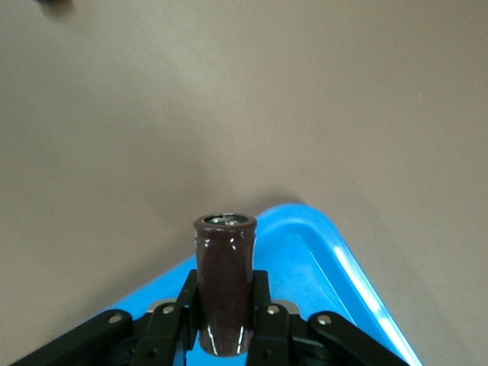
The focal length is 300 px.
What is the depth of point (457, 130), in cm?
24.7
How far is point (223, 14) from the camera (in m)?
0.261
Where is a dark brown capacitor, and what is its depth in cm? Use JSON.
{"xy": [224, 281], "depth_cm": 12.8}
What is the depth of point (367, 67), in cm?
25.3
